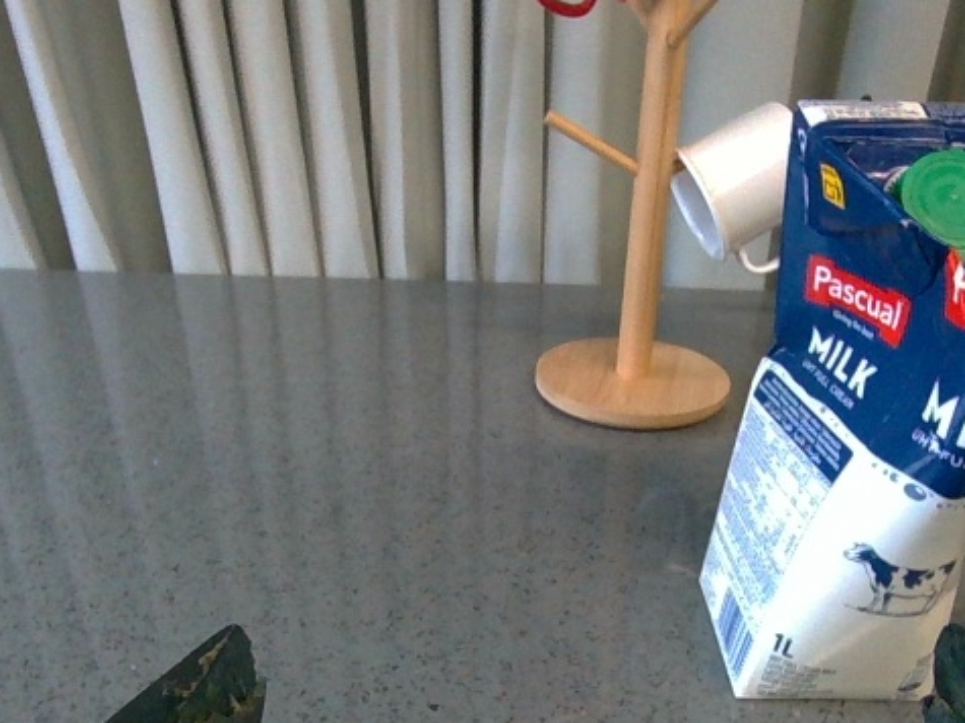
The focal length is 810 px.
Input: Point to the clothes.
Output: not in view
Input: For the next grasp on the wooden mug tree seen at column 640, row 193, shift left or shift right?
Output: right
